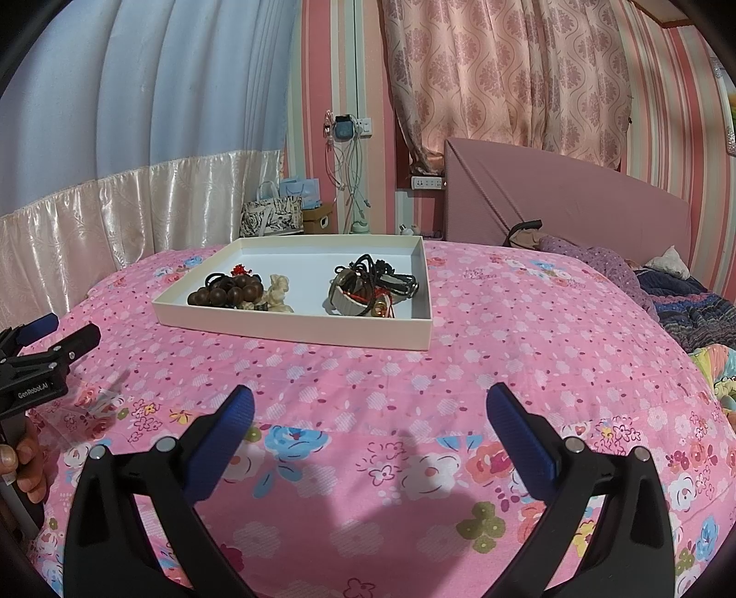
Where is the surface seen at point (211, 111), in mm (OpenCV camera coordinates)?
(-481, -584, 623)

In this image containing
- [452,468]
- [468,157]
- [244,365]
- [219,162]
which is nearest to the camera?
[452,468]

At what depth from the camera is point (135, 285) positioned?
1.207ft

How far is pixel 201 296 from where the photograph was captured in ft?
0.946

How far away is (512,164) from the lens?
1.079m

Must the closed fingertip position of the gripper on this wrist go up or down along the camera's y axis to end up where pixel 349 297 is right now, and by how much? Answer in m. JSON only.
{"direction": "up", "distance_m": 0.040}

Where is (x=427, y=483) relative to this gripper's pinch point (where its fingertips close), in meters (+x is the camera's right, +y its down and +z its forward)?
(0.033, 0.069, 0.009)

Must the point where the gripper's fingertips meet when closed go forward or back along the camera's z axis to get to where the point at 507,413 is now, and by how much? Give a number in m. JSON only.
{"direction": "back", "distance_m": 0.046}

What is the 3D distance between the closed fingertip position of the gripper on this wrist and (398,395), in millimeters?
85

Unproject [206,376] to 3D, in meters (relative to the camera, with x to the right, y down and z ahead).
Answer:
(-0.145, 0.067, 0.219)

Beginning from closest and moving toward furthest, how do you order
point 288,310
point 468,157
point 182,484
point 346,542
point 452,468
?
point 182,484 < point 346,542 < point 452,468 < point 288,310 < point 468,157

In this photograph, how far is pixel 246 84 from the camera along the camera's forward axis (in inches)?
26.18

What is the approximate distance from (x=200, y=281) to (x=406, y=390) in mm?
342

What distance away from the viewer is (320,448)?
16.3 cm

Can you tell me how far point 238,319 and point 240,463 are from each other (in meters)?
0.152

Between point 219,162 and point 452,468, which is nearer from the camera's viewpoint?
point 452,468

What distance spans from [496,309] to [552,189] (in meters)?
1.221

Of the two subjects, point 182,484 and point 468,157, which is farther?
point 468,157

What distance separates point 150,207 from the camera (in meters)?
0.533

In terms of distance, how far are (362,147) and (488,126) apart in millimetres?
620

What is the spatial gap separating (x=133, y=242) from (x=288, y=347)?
0.608 meters

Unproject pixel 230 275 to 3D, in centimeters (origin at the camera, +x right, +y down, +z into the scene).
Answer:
(-22.2, -4.3, 41.6)

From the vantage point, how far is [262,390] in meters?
0.209

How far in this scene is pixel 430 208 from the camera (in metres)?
1.304

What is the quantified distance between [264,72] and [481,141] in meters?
0.985

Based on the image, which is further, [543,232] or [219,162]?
[543,232]

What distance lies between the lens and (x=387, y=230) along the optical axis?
4.519ft
